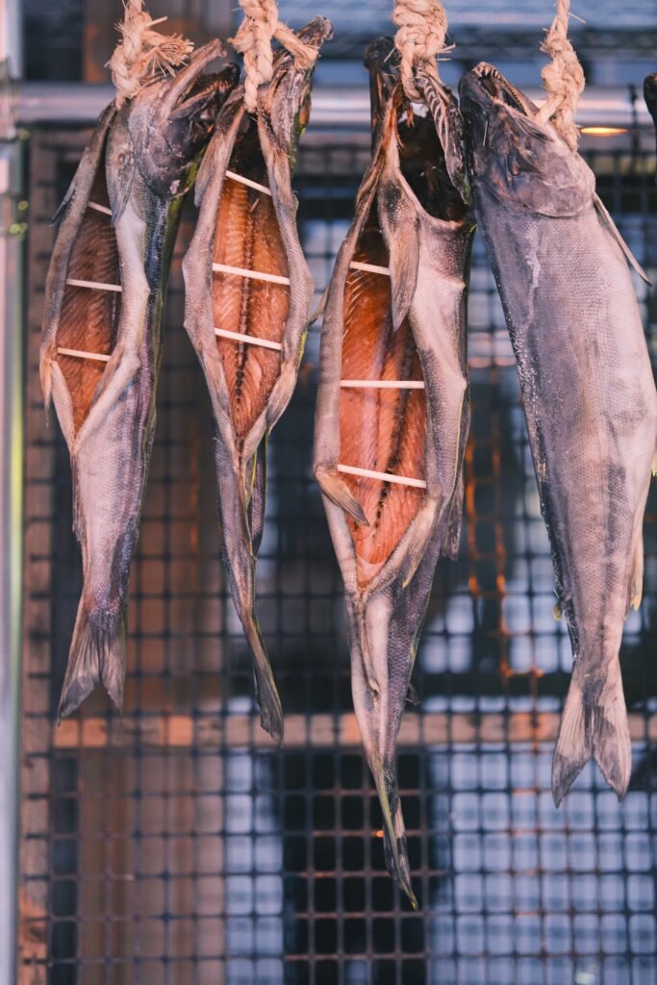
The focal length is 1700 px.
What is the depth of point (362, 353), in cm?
145.4
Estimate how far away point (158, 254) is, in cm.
147.7
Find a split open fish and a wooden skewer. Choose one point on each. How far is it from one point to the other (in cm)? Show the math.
Split open fish: at (397, 405), depth ≈ 145.0 cm
Wooden skewer: at (382, 476), depth ≈ 140.8 cm
Gap in the image plane ≈ 6.3 cm
Depth gap = 145.0 - 140.8 = 4.2 cm
Distance = sqrt(gap in the image plane^2 + depth gap^2) = sqrt(6.3^2 + 4.2^2) = 7.6 cm
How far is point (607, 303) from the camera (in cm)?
138.5
